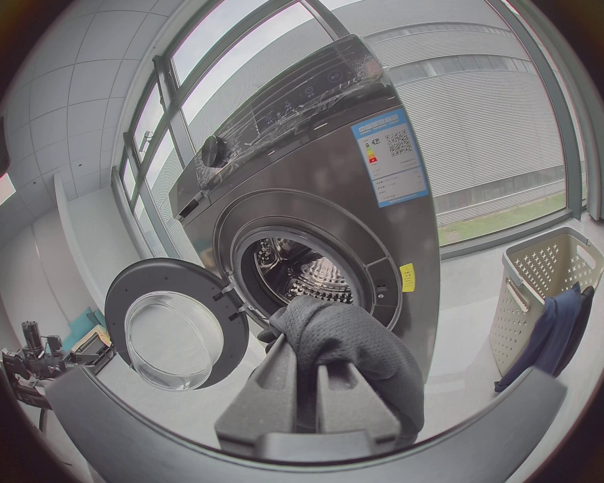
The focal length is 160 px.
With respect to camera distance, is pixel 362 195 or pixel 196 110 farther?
pixel 196 110

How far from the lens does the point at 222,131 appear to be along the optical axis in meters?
0.240

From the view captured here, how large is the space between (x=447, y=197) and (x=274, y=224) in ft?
3.320

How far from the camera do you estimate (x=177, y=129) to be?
110.3 centimetres

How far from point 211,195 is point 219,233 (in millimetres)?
98

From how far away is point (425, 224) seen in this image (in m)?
0.184

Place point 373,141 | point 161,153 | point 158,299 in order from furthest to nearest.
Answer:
point 161,153, point 158,299, point 373,141

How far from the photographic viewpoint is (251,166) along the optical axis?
24.6 cm

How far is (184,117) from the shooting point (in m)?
1.125

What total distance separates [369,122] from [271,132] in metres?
0.132

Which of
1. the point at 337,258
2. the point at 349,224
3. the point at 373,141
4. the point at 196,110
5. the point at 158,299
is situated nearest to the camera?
the point at 373,141

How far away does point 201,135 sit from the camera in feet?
3.777

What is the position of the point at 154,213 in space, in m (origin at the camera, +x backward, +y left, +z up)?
(-2.012, 2.350, 0.436)

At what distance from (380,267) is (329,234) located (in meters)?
0.098

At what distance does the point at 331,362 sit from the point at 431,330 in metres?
0.329

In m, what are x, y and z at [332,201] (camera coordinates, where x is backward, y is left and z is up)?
(-0.225, -0.043, 0.056)

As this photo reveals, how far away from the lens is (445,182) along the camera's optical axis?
0.700 metres

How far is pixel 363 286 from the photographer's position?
0.273 metres

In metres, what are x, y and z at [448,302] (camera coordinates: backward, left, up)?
(-0.570, -0.679, -0.283)

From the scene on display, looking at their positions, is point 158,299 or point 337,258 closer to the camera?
point 337,258

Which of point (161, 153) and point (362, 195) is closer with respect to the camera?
point (362, 195)

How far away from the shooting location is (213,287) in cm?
40.1

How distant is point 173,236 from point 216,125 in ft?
5.888
